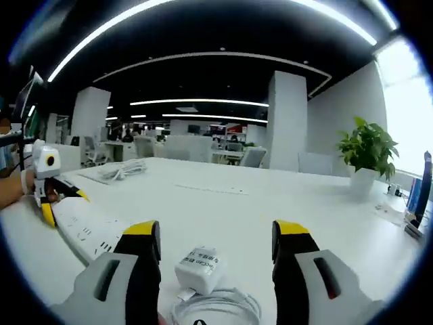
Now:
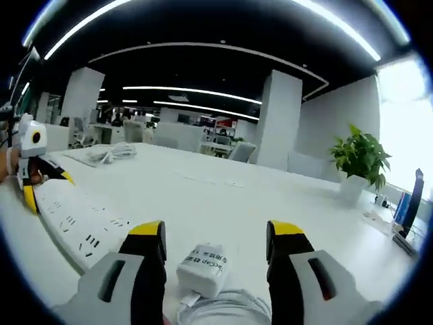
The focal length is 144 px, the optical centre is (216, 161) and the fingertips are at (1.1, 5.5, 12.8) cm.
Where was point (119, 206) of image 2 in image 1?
[130, 217]
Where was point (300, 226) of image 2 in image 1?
[306, 226]
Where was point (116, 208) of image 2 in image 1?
[127, 219]
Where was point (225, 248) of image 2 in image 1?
[220, 251]
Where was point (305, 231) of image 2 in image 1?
[310, 231]
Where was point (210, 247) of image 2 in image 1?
[204, 249]
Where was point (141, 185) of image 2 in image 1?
[152, 198]
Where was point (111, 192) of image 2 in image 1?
[124, 206]
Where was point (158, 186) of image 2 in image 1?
[168, 198]
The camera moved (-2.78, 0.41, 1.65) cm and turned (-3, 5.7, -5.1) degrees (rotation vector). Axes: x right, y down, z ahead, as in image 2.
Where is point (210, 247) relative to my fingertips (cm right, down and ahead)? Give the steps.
In image 1: (204, 249)
Lens distortion: large, but it has little effect on this depth
With the camera's turn undone = (204, 249) rotated by (3, -5.7, 5.1) degrees = (183, 238)
Disparity in x = 183 - 210 = -27 px
Pixels from centre = 183 - 216 = -33 px
Depth = (focal length × move right - pixels from centre × move ahead) / disparity = (144 × (-2.78) - (-33) × 1.65) / (-27) = (-400.32 - (-54.45)) / (-27) = -345.87 / (-27) = 12.8 cm
Right of the camera ≈ -0.6 cm
Down from the camera ≈ 8.7 cm
From the fingertips = (right, down, depth) - fingertips = (-0.6, 8.7, 12.8) - (1.1, 5.5, 12.8) = (-1.7, 3.2, 0.0) cm
Would the fingertips close on that exact spot? no
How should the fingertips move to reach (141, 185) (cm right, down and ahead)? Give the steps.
In image 1: (152, 198)
Lens distortion: too large to triangulate
Estimated depth ≈ 30.4 cm
Right of the camera ≈ -17.6 cm
Down from the camera ≈ 5.5 cm
From the fingertips = (right, down, depth) - fingertips = (-17.6, 5.5, 30.4) - (1.1, 5.5, 12.8) = (-18.7, 0.0, 17.6) cm
Would the fingertips close on that exact spot? no
